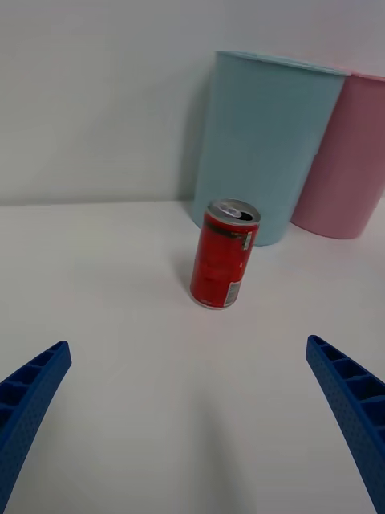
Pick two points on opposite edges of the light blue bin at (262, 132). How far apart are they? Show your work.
Actual size ≈ 14.1 cm
Edges: (204, 136), (311, 161)
Apparent size = sqrt((311 - 204)^2 + (161 - 136)^2) = 110 px
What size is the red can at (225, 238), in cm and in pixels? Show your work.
Actual size ≈ 11.0 cm
Edges: (205, 305), (238, 200)
Apparent size = sqrt((238 - 205)^2 + (305 - 200)^2) = 110 px
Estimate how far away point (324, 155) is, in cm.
45.1
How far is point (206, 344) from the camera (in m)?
0.280
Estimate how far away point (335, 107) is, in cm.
41.8
